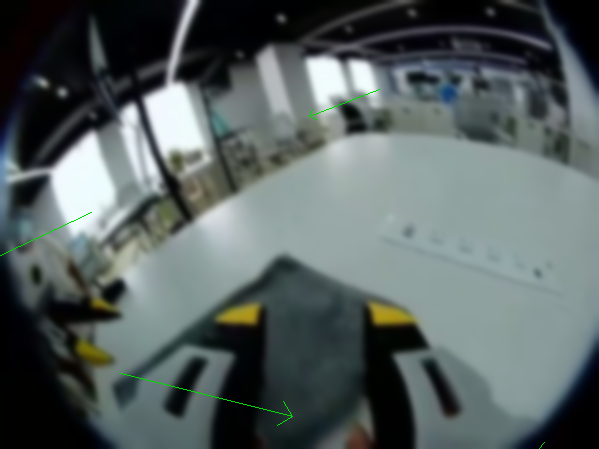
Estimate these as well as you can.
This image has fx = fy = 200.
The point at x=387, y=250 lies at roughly 0.236 metres from the camera.
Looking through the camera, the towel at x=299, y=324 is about 0.170 metres away.
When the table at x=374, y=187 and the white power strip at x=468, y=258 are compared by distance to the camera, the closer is the white power strip.
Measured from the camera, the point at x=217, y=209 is 0.516 metres away.
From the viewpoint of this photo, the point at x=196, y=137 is 3.717 metres away.
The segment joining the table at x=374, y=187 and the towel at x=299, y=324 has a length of 0.302 metres.
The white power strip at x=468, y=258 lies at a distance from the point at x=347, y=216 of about 0.199 metres.
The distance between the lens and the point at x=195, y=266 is 0.315 metres.
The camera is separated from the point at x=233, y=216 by 0.444 metres.
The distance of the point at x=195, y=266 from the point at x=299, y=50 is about 5.080 metres.
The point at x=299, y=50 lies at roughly 3.387 metres from the camera.
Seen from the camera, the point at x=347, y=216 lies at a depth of 0.323 metres.
